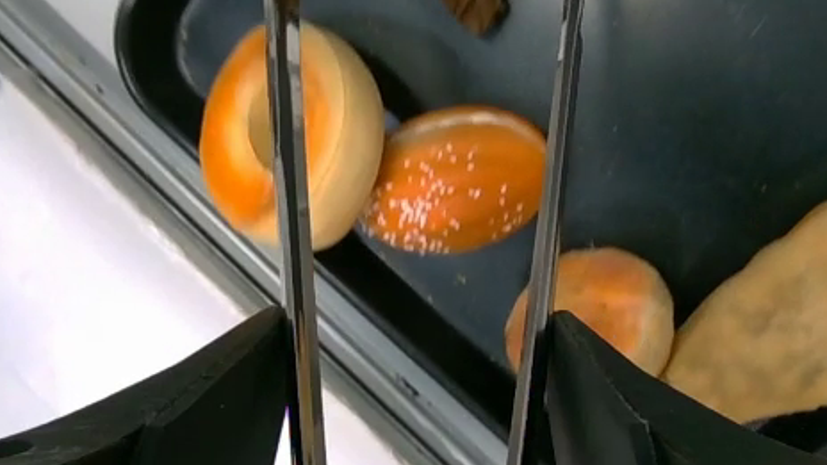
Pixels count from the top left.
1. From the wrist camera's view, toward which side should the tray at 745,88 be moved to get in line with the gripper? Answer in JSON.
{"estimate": "left"}
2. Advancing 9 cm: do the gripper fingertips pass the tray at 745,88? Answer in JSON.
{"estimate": false}
